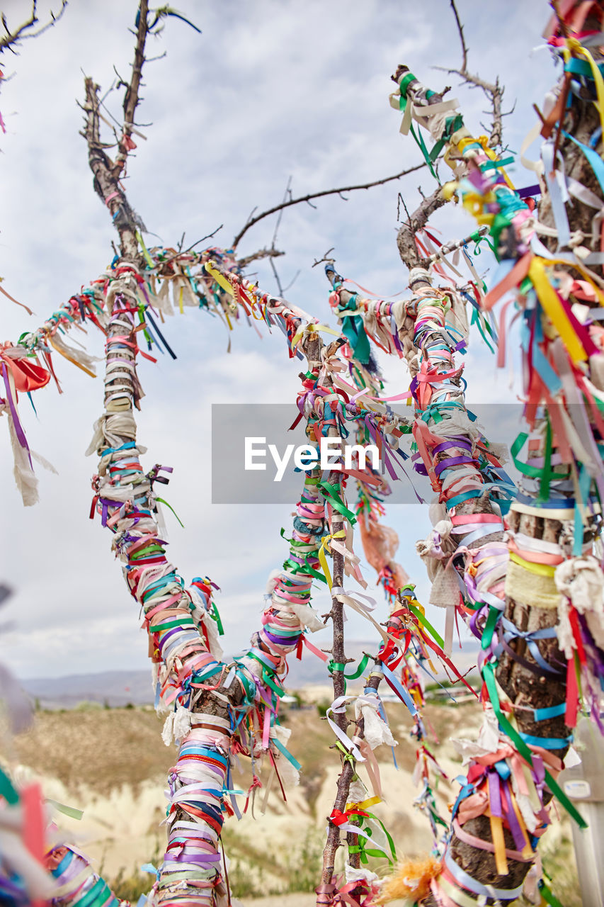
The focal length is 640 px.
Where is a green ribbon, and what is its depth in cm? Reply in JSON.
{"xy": [522, 745], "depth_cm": 83.6}
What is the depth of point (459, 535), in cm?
111.0
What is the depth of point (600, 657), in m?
0.778
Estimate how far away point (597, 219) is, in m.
0.777
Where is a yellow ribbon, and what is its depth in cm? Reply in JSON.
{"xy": [555, 310], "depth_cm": 70.8}
